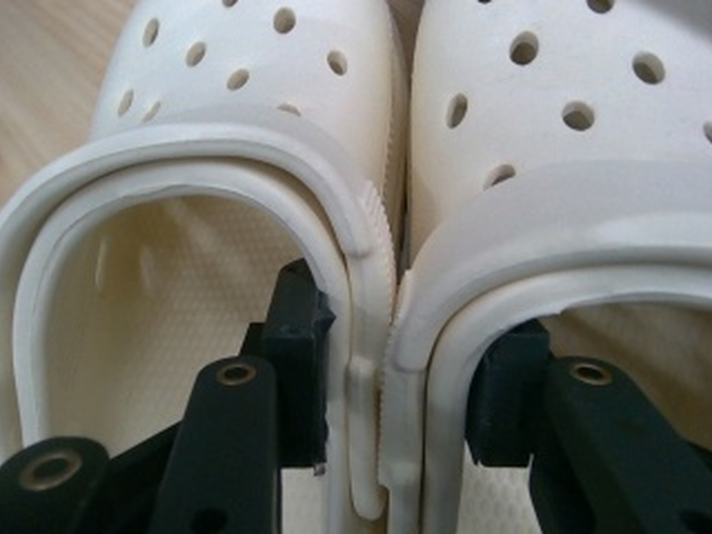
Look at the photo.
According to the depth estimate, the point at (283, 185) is 0.085m from the camera.
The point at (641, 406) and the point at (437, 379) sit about 0.029m from each other.
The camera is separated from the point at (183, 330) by 0.174m.
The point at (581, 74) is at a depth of 0.099m.
